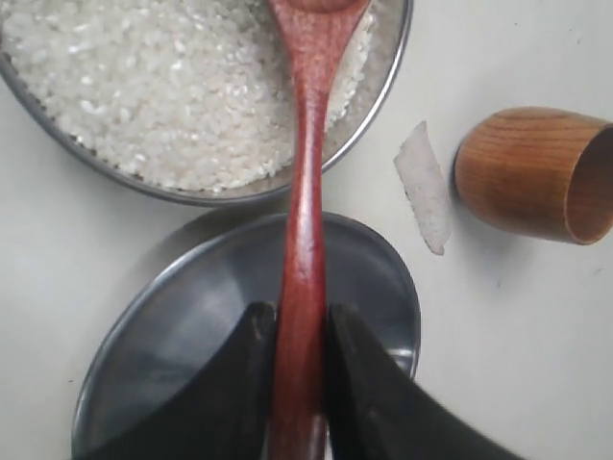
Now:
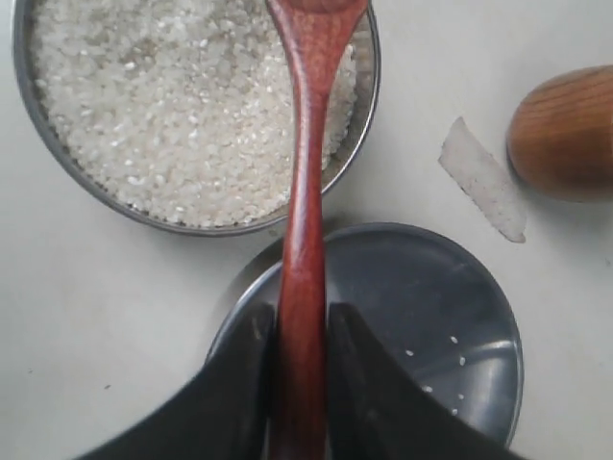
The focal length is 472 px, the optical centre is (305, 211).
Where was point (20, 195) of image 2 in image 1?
out of view
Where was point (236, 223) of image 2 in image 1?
[203, 190]
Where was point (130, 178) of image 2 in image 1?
[84, 102]
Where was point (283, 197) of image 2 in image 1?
[262, 171]
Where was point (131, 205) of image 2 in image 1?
[75, 137]
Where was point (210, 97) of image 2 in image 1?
[205, 24]
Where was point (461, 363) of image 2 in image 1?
hidden
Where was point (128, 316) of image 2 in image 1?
[12, 267]
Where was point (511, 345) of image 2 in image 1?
[411, 351]
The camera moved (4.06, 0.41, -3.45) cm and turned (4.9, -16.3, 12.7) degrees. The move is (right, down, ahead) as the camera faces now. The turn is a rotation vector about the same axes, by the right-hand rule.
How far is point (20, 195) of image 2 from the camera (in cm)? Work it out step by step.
Match in image 1: out of view, so can't triangulate
Depth by eye: about 22.3 cm
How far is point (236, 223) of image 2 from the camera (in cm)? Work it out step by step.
Match in image 1: (203, 190)
Lens distortion: small
Without the rotation = (203, 190) rotated by (-4.9, 16.3, -12.7) degrees = (340, 238)
Disparity in x = 340 - 236 = 104 px
Pixels from centre = 340 - 305 = 35 px
Depth = (focal length * move right - pixels from centre * move ahead) / disparity = (472 * 4.06 - 35 * (-3.45)) / 104 = (1916.32 - (-120.75)) / 104 = 2037.07 / 104 = 19.6 cm
